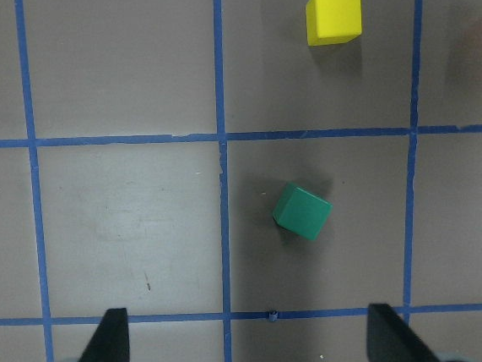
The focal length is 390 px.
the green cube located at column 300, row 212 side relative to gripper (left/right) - Right
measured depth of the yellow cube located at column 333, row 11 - 42.7 cm
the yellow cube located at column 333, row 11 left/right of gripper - Right
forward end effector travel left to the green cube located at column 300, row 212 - 29.2 cm
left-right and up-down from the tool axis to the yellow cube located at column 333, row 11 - 11.5 cm to the right / 20.3 cm up
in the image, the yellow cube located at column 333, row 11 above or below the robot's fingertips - Above
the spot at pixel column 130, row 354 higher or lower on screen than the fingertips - Lower
